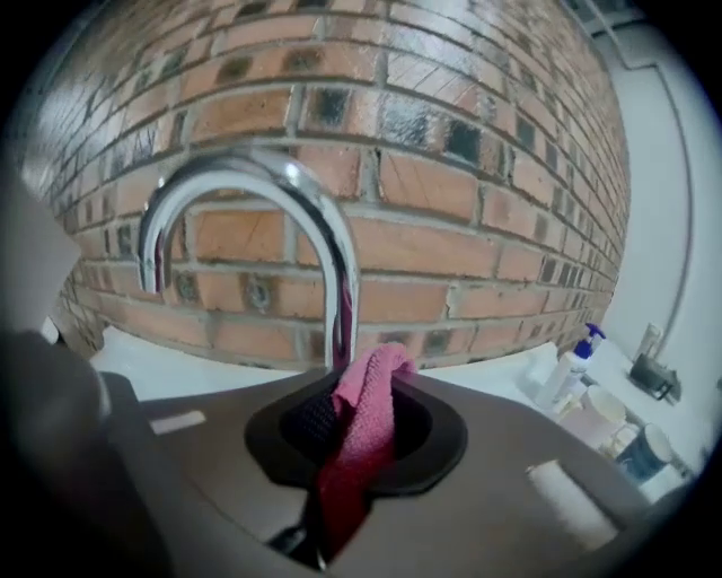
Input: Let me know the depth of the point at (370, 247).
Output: 162mm
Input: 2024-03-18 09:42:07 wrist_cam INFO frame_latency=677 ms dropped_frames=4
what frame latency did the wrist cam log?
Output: The wrist cam logged a frame latency of 677 ms.
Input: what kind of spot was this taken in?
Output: It looks like a sink area with a white surface against a wall of bricks.
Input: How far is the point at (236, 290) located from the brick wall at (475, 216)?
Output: 274mm
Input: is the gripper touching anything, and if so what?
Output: Looks like a pink and red cloth
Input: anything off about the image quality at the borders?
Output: Yes, the fisheye view goes dark and soft toward the corners.
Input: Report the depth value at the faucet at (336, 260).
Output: 86mm
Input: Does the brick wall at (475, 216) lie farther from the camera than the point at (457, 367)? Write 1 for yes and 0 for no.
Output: 0
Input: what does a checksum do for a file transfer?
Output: It lets you check that the data wasn't corrupted along the way.
